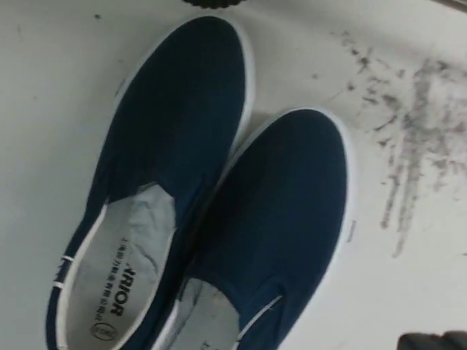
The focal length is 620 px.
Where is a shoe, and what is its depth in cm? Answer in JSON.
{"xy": [271, 234], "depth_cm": 37.1}
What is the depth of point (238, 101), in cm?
41.4
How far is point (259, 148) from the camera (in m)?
0.399
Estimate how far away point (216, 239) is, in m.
0.371
